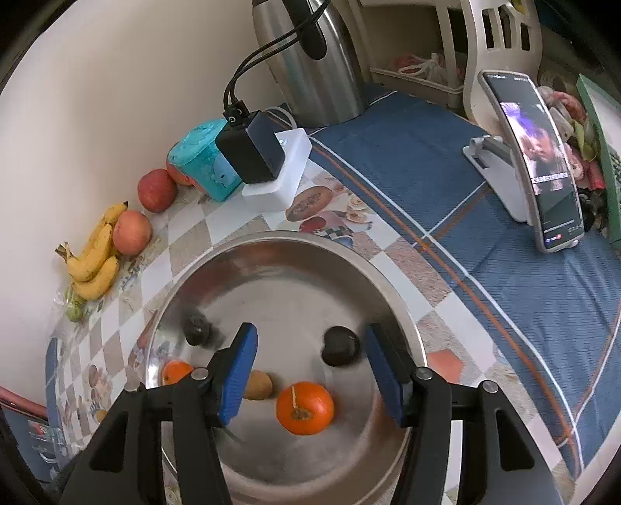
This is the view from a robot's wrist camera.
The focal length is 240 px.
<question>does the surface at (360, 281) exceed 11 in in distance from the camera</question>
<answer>No.</answer>
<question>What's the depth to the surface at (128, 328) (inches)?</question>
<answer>9.9 in.</answer>
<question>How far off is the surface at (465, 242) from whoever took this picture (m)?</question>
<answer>0.164 m.</answer>
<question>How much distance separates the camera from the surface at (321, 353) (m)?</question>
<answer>0.152 m.</answer>
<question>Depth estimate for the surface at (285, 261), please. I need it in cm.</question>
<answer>19.4 cm.</answer>
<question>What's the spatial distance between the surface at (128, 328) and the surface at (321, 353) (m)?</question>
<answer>0.276 m.</answer>
